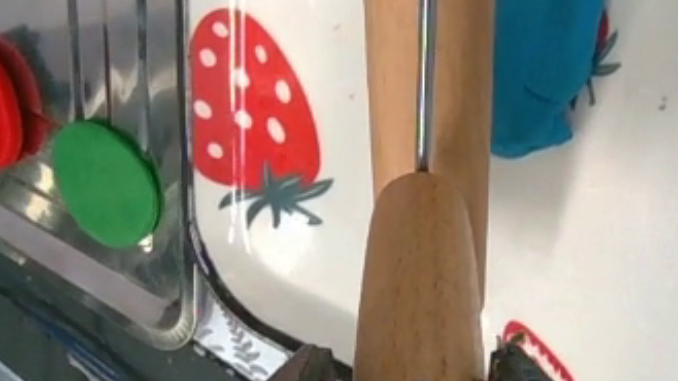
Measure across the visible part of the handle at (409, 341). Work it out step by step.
Physical size: about 2.1 cm
Edge pixels: (357, 341), (481, 341)
Apparent size = 481 - 357 = 124 px
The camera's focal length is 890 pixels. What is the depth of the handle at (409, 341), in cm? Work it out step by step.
Depth = focal length * physical size / apparent size = 890 * 2.1 / 124 = 15.1 cm
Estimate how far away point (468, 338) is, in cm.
15.2
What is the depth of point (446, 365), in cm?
14.3
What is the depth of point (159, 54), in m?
0.361
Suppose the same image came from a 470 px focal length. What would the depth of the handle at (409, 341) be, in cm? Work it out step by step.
Depth = focal length * physical size / apparent size = 470 * 2.1 / 124 = 8.0 cm
